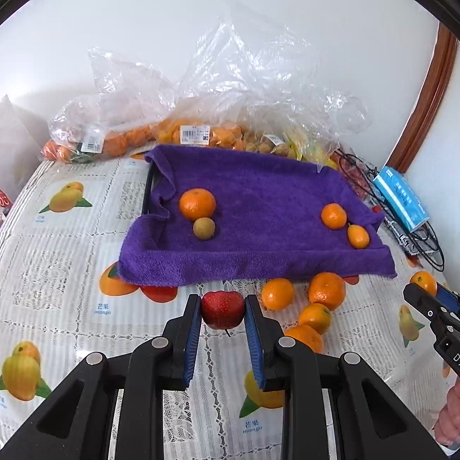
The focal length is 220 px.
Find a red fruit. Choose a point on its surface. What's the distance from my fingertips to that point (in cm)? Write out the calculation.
Where the fingertips would meet: pixel (222, 302), depth ≈ 13.1 cm
Red fruit: pixel (222, 309), depth ≈ 10.4 cm
Forward = object depth − fingertip depth = 10.4 − 13.1 = -2.7 cm
Right of the fingertips ≈ 0.0 cm
Down from the fingertips ≈ -0.4 cm
Distance = √(forward² + right² + down²) = √((-2.7)² + 0.0² + (-0.4)²) = 2.7 cm
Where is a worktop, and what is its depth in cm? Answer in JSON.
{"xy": [48, 268], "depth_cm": 18.5}
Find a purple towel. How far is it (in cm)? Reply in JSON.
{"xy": [261, 219], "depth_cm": 28.5}
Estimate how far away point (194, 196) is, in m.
0.241
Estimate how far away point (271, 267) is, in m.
0.215
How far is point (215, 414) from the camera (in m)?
0.139
